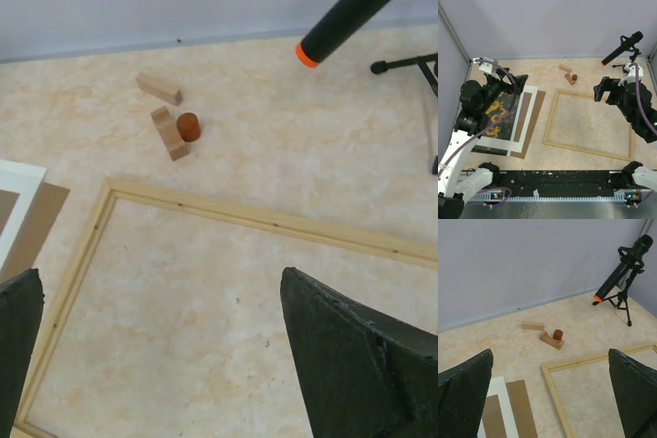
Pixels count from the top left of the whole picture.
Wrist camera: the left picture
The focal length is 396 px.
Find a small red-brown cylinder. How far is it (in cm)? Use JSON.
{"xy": [189, 126], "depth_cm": 52.8}
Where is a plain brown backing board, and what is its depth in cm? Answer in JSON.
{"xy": [45, 214], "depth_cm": 55.7}
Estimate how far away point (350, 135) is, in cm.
49.9
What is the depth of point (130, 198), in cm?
53.7
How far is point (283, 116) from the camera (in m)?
0.534
